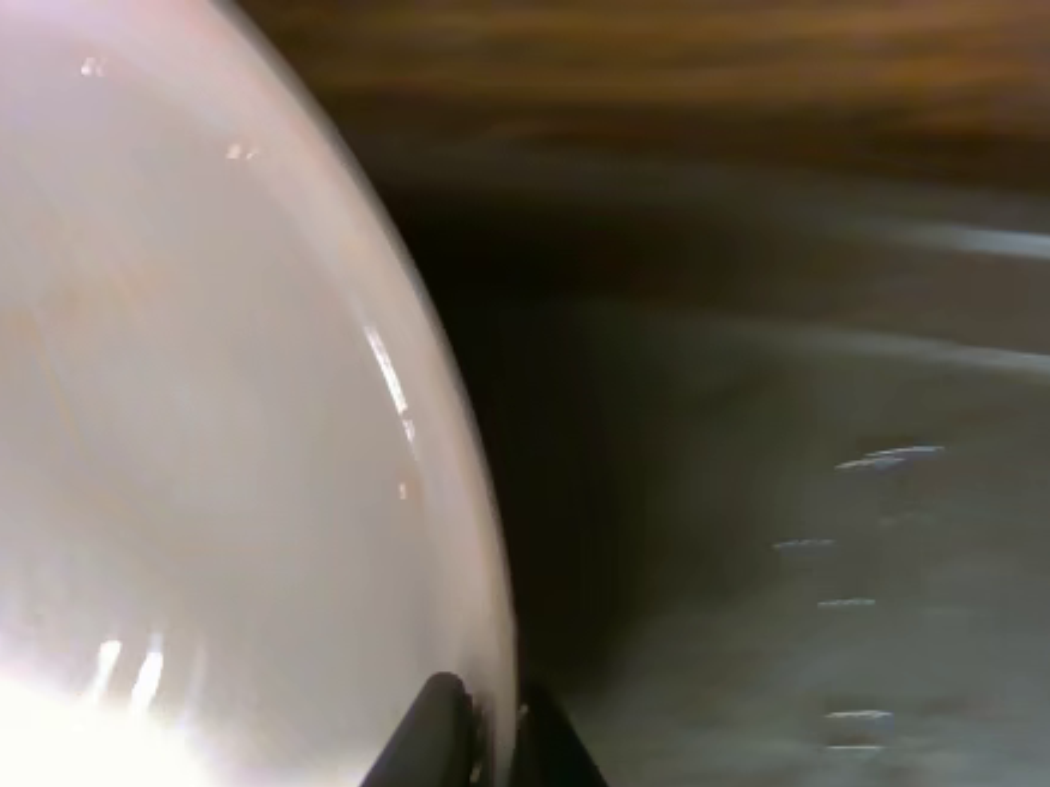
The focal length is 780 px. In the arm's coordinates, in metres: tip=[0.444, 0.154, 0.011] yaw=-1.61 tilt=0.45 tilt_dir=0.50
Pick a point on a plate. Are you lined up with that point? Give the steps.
Plate: pixel (39, 483)
Where the gripper would land: (511, 668)
Offset right in the picture ≈ -0.072 m
Offset up in the picture ≈ 0.025 m
Picture right, in the arm's axes = (cos(yaw), sin(yaw)) = (cos(-1.61), sin(-1.61)) = (-0.039, -0.999)
Picture up, in the arm's axes = (-sin(yaw), cos(yaw)) = (0.999, -0.039)
Move = offset right × picture right + offset up × picture up = -0.072 × (-0.039, -0.999) + 0.025 × (0.999, -0.039) = (0.028, 0.071) m
Target = tip + move = (0.444, 0.154) + (0.028, 0.071) = (0.472, 0.225) m
Distance to move = √(0.028² + 0.071²) = 0.076 m
Lined up (within 0.02 m)? 0.076 ≥ 0.02, so no
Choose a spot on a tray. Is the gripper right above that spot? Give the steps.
Tray: pixel (876, 529)
Where the gripper would land: (511, 668)
Offset right in the picture ≈ 0.048 m
Offset up in the picture ≈ 0.022 m
Picture right, in the arm's axes = (cos(yaw), sin(yaw)) = (cos(-1.61), sin(-1.61)) = (-0.039, -0.999)
Picture up, in the arm's axes = (-sin(yaw), cos(yaw)) = (0.999, -0.039)
Move = offset right × picture right + offset up × picture up = 0.048 × (-0.039, -0.999) + 0.022 × (0.999, -0.039) = (0.020, -0.049) m
Target = tip + move = (0.444, 0.154) + (0.020, -0.049) = (0.464, 0.105) m
Distance to move = √(0.020² + (-0.049)²) = 0.053 m
Lined up (within 0.02 m)? 0.053 ≥ 0.02, so no
